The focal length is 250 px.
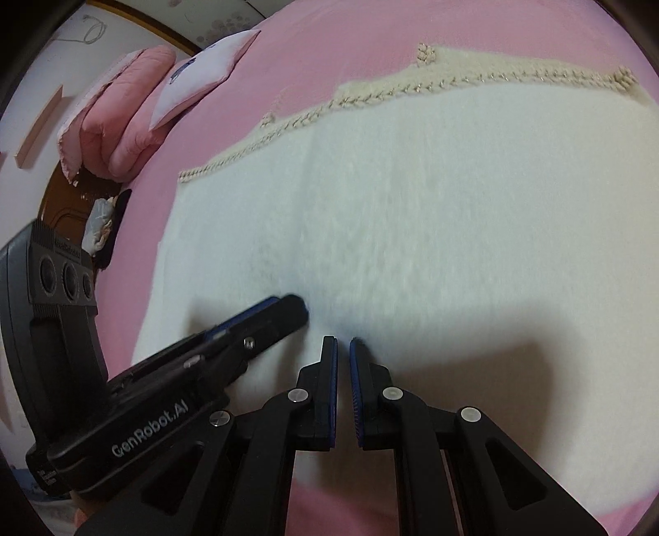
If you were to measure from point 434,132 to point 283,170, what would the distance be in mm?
119

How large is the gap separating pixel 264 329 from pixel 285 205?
94 millimetres

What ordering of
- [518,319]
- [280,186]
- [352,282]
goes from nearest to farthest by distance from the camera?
[518,319], [352,282], [280,186]

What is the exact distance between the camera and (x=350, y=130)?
0.164 metres

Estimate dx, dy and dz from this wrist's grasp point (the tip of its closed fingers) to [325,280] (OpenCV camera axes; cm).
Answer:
(-0.5, -3.2, 1.1)

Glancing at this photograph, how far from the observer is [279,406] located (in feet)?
0.231

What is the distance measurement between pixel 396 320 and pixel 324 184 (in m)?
0.098

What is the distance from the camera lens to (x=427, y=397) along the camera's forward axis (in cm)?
10.0

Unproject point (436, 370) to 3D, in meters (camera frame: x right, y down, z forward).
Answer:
(0.047, 0.044, 0.101)

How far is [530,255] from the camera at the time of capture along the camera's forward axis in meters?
0.088

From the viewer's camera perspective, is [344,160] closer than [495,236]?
No

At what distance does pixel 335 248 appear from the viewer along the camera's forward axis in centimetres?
14.2

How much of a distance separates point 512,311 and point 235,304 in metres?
0.175

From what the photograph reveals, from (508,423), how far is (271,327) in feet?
0.407

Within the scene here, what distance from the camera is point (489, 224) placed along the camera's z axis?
0.101 meters

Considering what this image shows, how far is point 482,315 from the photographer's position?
0.095m

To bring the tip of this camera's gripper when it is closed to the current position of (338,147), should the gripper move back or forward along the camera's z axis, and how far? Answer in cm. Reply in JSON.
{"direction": "forward", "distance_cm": 3.4}

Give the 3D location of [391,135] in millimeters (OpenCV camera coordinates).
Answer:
(38, -89, 143)

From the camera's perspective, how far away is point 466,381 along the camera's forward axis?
3.63 inches

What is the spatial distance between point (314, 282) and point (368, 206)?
0.052 m

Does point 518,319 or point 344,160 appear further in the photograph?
point 344,160

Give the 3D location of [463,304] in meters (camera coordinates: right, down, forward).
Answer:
(0.058, 0.014, 0.101)

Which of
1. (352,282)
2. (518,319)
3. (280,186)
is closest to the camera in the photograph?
(518,319)

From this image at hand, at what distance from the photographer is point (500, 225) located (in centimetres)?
9.8

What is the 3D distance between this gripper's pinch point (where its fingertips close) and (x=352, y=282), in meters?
0.033

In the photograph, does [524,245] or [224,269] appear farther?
[224,269]

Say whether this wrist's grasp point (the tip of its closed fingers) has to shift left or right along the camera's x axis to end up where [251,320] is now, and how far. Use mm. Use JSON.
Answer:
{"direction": "left", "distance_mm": 41}
